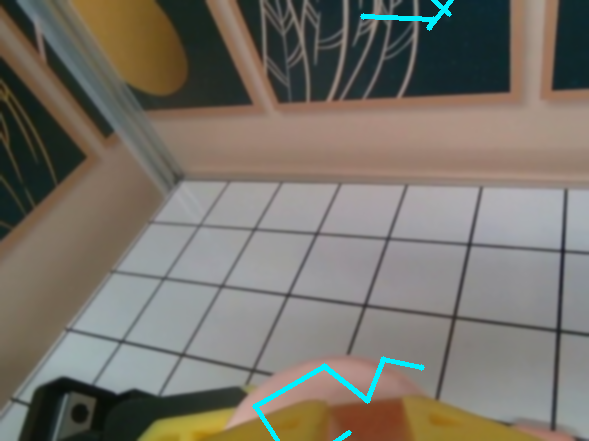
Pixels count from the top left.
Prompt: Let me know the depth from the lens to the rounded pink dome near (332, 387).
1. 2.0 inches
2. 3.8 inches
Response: 2. 3.8 inches

